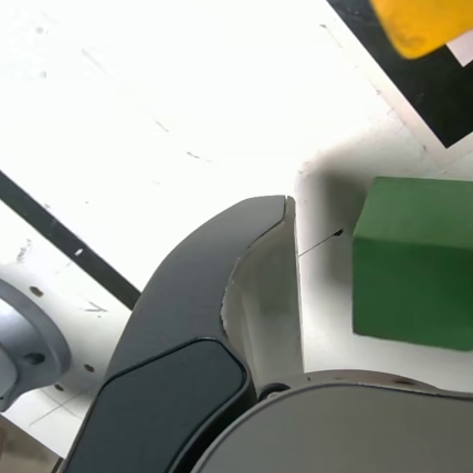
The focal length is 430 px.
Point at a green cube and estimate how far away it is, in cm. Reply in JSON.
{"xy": [423, 261], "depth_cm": 11.9}
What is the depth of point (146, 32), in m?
0.149
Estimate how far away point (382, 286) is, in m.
0.127
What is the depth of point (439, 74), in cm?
12.8
